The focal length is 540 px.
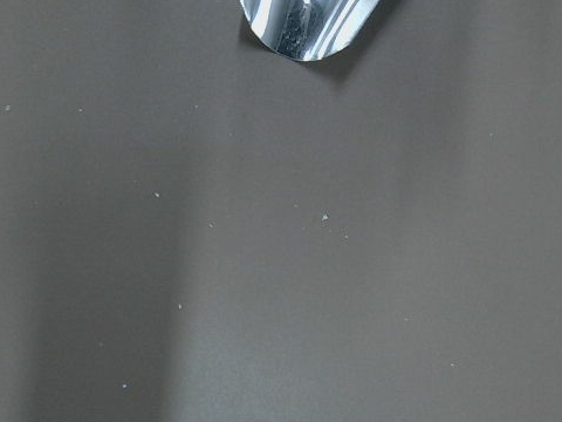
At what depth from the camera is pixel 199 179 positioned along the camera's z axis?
0.33 m

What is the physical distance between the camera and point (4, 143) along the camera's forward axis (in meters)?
0.33

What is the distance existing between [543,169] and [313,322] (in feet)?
0.55

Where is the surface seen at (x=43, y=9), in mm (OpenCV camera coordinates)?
(-141, -120, 326)

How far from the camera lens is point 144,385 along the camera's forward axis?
0.33 meters

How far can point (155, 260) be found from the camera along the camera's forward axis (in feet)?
1.07

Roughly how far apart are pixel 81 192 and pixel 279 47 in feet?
0.48

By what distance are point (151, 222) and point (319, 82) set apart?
13.1cm

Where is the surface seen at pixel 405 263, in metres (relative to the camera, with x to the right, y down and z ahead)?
(0.076, 0.032, 0.331)

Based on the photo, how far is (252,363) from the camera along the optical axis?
1.076 ft

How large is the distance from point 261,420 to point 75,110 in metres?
0.22

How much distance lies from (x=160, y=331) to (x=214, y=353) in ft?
0.12

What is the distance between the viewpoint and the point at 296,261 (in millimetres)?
329

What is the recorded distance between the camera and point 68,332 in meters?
0.33

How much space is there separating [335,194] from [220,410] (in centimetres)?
15.0

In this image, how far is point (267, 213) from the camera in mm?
329

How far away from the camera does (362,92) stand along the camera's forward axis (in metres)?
0.33

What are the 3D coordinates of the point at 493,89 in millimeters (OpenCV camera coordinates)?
(128, -73, 332)
